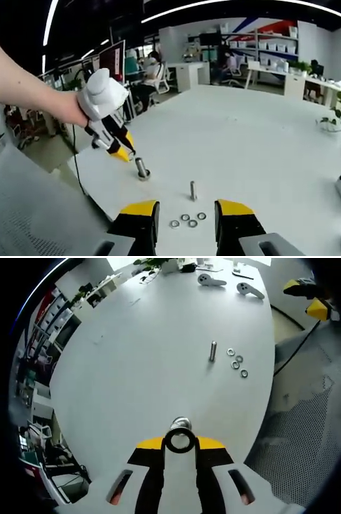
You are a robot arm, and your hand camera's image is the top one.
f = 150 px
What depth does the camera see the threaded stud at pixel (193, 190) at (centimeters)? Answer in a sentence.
From the lens, the threaded stud at pixel (193, 190) is about 28.9 centimetres away.

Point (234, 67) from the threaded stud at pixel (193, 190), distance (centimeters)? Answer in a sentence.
The vector from point (234, 67) to the threaded stud at pixel (193, 190) has a length of 534.2 centimetres.

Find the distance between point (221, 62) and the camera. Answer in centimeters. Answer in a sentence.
From the lens, point (221, 62) is about 430.4 centimetres away.

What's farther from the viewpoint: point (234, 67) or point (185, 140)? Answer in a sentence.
For point (234, 67) versus point (185, 140), the deeper object is point (234, 67).

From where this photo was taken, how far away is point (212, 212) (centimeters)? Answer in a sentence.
The distance between the camera and point (212, 212) comes out to 26.7 centimetres.

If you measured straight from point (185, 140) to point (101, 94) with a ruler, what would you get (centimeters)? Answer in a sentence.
Measured in 3D, the distance from point (185, 140) to point (101, 94) is 37.1 centimetres.

